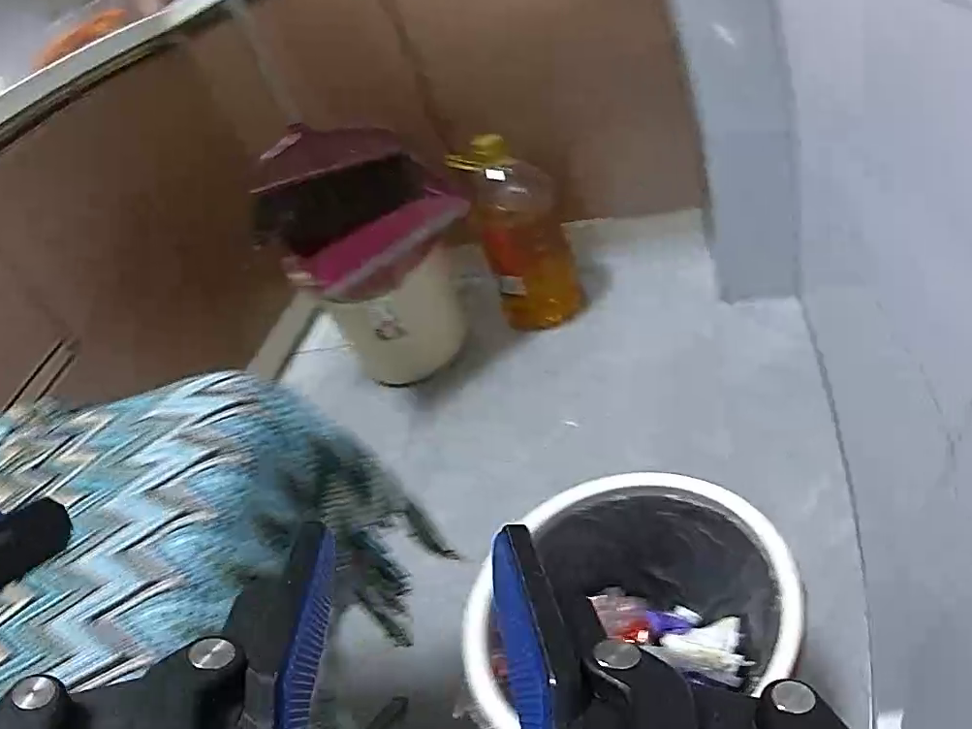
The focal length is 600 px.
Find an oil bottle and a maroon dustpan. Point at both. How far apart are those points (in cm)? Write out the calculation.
Oil bottle: pixel (524, 251), depth ≈ 97.7 cm
Maroon dustpan: pixel (351, 202), depth ≈ 94.1 cm
Difference across the image ≈ 29.8 cm
Depth difference = 97.7 − 94.1 = 3.6 cm
Total distance = √(difference across the image² + depth difference²) = √(29.8² + 3.6²) = 30.0 cm
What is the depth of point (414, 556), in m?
0.813
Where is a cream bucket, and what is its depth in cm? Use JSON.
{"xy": [402, 319], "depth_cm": 99.5}
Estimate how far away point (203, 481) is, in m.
0.329
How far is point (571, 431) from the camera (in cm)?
87.0
